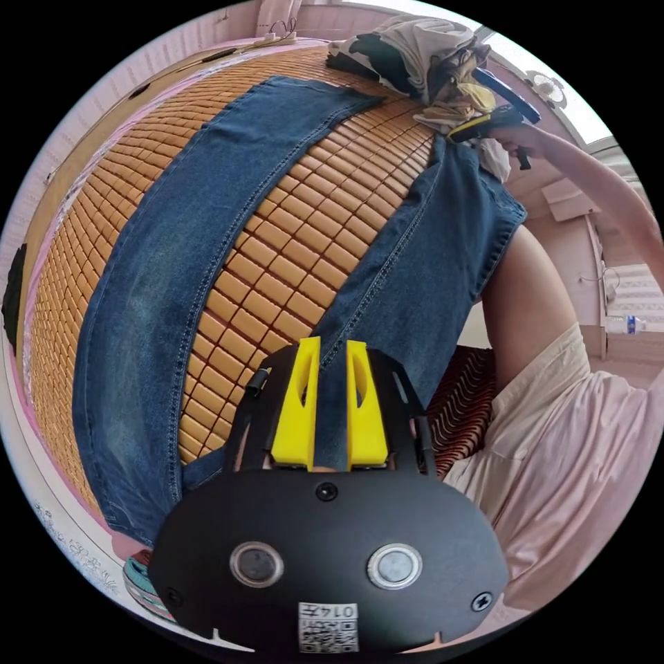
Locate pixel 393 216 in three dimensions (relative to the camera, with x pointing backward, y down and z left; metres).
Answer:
(-0.279, -0.204, -0.100)

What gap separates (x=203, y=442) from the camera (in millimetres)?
239

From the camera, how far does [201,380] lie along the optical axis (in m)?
0.24

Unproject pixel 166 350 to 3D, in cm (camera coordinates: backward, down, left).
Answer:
(-21.5, 1.7, 23.8)

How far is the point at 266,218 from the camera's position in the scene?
9.81 inches

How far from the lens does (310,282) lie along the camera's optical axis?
0.863 ft

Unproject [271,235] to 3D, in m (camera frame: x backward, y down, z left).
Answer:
(-0.250, -0.148, 0.090)

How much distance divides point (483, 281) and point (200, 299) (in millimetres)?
536

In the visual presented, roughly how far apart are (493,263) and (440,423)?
40.5 centimetres

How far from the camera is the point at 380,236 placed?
277 millimetres

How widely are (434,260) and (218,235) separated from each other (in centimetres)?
34.5

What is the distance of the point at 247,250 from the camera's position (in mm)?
244

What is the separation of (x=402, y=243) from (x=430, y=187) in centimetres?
16.0

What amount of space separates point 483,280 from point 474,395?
0.855ft

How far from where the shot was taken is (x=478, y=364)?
0.40 metres

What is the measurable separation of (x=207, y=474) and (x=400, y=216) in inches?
20.91

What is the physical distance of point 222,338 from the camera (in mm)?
242

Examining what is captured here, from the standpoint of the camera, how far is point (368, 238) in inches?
10.87
